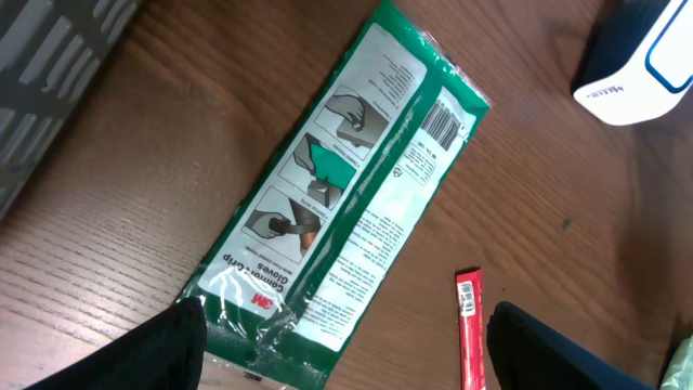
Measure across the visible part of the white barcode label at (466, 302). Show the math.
Real size ≈ 3.3 cm
Endpoints: (465, 282), (468, 315)
Size in the image = sqrt((468 - 465)^2 + (315 - 282)^2) = 33 px
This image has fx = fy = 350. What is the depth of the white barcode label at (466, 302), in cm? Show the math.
Distance from the camera = focal length * real size / size in the image = 350 * 3.3 / 33 = 35.0 cm
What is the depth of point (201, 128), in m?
0.248
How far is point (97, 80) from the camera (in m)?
0.222
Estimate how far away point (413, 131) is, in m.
0.296
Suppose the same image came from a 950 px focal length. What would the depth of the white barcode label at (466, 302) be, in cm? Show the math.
Distance from the camera = focal length * real size / size in the image = 950 * 3.3 / 33 = 95.0 cm
